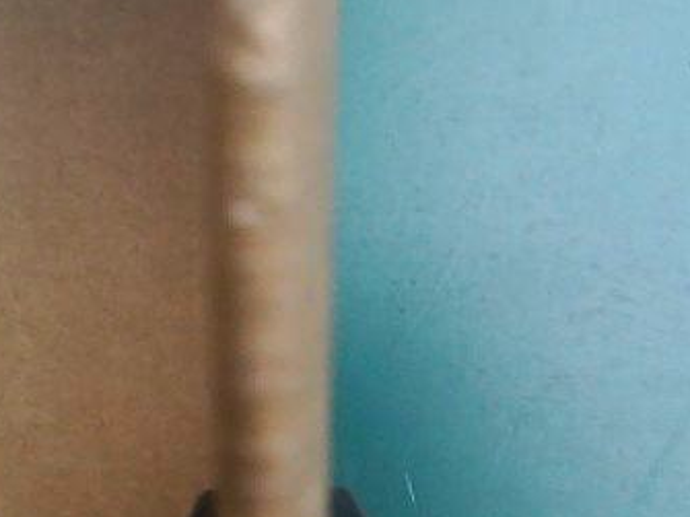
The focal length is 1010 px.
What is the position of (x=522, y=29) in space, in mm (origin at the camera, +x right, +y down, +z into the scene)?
(59, -76, 351)

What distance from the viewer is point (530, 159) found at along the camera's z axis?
0.340 m

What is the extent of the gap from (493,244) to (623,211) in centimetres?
4.1

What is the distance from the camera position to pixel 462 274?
33.5 centimetres

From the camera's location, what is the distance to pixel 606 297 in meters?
0.326

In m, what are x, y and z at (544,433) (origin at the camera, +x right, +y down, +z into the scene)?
(0.061, 0.054, 0.319)

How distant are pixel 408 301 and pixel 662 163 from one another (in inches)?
3.55

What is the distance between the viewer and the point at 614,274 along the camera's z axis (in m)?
0.327

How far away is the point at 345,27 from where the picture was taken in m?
0.363

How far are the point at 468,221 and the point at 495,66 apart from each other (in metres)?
0.054

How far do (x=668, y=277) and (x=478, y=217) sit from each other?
61mm

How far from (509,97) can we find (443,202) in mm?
41

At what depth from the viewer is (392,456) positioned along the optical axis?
1.061 ft

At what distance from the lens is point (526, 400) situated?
322 mm

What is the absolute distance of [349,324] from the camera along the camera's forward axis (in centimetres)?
33.6

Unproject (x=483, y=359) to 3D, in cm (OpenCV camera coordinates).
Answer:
(4.4, 3.2, 32.7)

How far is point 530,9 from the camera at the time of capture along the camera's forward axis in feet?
1.157

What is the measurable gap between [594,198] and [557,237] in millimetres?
17
